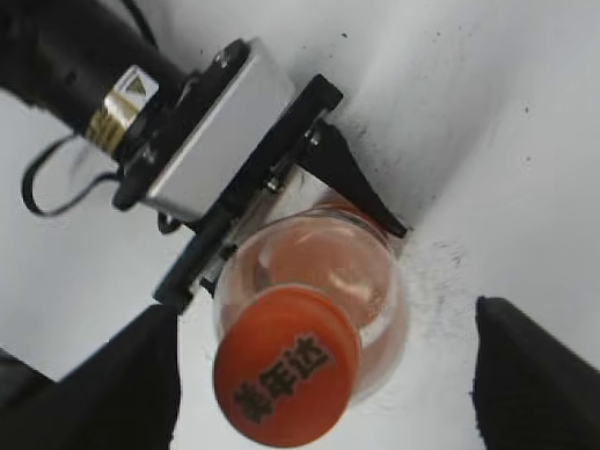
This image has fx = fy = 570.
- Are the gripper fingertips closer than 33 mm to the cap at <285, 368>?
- yes
